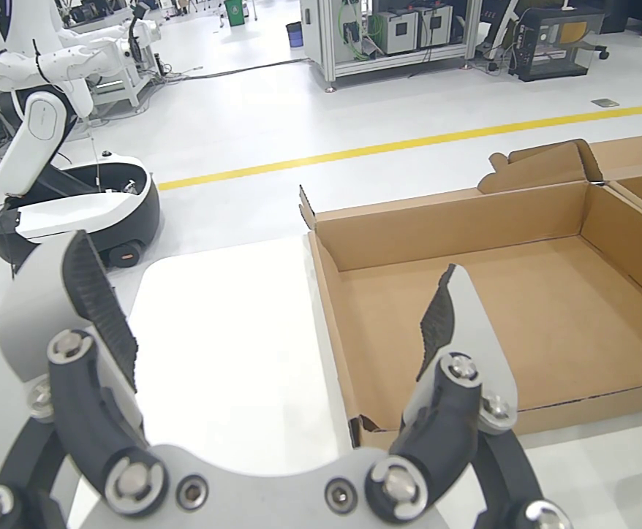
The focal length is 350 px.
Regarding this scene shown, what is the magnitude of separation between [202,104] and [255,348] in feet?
10.606

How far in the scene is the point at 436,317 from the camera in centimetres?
11.6

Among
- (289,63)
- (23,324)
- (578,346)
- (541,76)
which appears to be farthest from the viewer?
(289,63)

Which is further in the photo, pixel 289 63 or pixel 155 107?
pixel 289 63

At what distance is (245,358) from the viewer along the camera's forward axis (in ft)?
1.171

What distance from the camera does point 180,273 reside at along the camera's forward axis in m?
0.444

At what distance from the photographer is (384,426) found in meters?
0.291

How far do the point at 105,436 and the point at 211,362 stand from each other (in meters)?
0.309

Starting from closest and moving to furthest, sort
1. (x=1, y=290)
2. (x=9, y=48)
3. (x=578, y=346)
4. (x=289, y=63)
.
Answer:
(x=578, y=346)
(x=9, y=48)
(x=1, y=290)
(x=289, y=63)

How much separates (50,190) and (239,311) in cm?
146.8

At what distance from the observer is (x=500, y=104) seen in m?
2.380

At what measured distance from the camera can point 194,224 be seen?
68.13 inches

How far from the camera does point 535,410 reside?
0.242 metres

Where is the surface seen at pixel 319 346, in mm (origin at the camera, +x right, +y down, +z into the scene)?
(-2, 85, 369)

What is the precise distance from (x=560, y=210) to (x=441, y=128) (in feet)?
6.563

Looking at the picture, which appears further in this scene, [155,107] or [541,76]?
[155,107]

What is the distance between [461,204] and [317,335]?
215 mm

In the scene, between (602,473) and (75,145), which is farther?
(75,145)

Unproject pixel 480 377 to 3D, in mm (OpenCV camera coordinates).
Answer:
(35, 25, 84)

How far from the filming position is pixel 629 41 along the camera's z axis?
10.227 feet

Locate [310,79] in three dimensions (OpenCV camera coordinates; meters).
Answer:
(-0.088, -1.705, 3.155)

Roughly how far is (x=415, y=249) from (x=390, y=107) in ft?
7.804

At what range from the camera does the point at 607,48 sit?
2.981 metres
